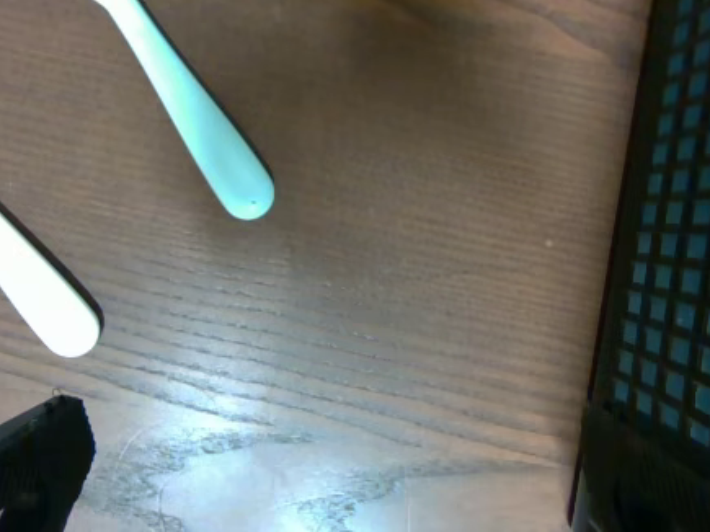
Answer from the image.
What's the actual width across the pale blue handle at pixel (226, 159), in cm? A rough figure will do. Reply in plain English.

I'd estimate 2cm.

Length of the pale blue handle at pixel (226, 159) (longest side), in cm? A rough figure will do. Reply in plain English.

Around 10cm, longest side.

